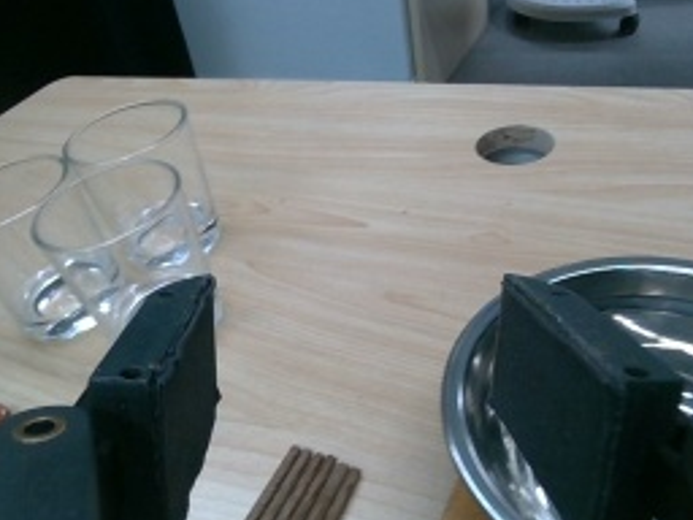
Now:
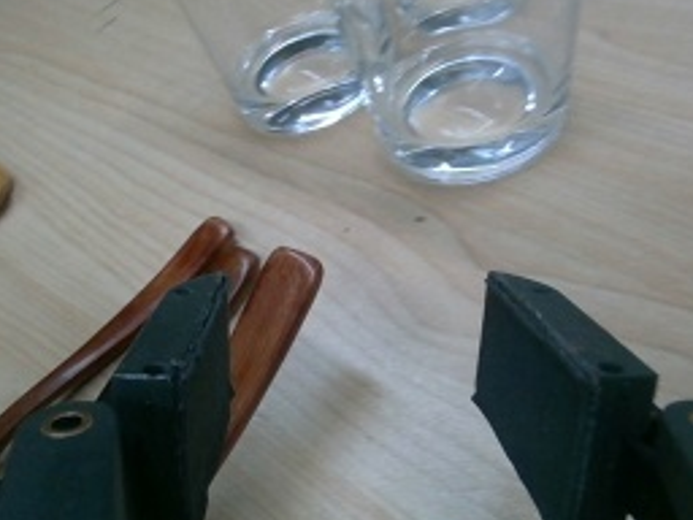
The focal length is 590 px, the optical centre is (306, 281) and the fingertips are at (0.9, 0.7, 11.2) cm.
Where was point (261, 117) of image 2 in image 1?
[40, 331]
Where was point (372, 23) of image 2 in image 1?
[101, 266]
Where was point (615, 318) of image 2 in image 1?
[230, 437]
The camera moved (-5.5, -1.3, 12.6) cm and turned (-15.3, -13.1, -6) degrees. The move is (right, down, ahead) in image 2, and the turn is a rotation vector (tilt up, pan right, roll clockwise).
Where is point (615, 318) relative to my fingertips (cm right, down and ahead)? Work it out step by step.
Same point in image 1: (230, 437)
Lens distortion: small
With the camera's turn undone = (230, 437) rotated by (15.3, 13.1, 6) degrees = (359, 274)
Disparity in x = 359 - 615 = -256 px
Pixels from centre = 359 - 306 = 53 px
Depth = (focal length * move right - pixels from centre * move ahead) / disparity = (590 * (-5.5) - 53 * 12.6) / (-256) = (-3245 - 667.8) / (-256) = -3912.8 / (-256) = 15.3 cm
Right of the camera = (x - centre x) * depth / focal length = (615 - 306) * 15.3 / 590 = 8.0 cm
Down from the camera = (y - centre y) * depth / focal length = (318 - 281) * 15.3 / 590 = 1.0 cm
Offset = (right, down, depth) - fingertips = (8.0, 1.0, 15.3) - (0.9, 0.7, 11.2) = (7.1, 0.3, 4.1) cm
Between the fingers? no
